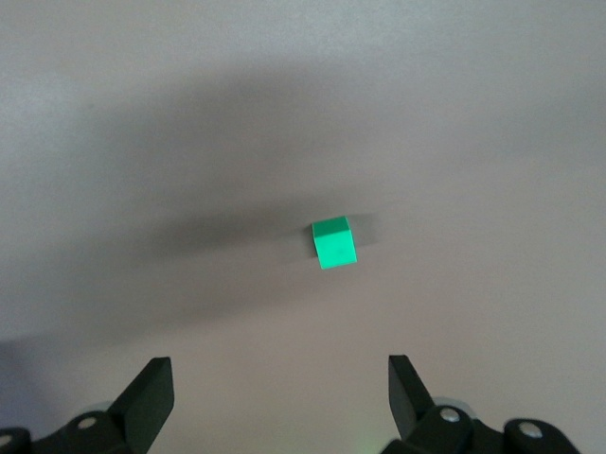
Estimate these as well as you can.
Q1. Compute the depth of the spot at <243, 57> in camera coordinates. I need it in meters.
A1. about 0.302 meters

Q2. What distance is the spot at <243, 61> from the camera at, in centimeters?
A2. about 30.3 centimeters

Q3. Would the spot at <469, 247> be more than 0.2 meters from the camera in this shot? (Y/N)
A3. Y

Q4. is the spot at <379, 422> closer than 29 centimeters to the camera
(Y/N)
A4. N

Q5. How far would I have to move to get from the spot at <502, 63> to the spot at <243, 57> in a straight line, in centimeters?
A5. about 21.9 centimeters

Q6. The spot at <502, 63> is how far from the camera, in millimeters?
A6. about 309 millimeters

